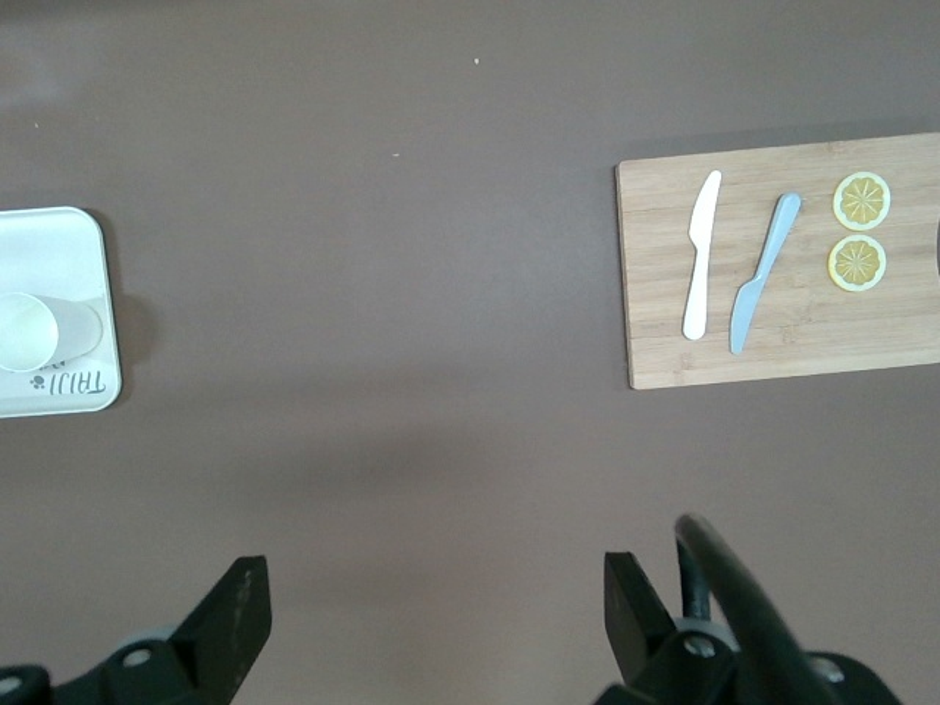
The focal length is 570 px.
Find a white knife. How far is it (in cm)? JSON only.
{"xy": [702, 213], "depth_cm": 58.0}
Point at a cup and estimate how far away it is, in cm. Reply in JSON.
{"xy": [44, 329], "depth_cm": 55.5}
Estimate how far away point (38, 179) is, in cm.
60.4
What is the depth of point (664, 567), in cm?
63.0
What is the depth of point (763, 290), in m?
0.588
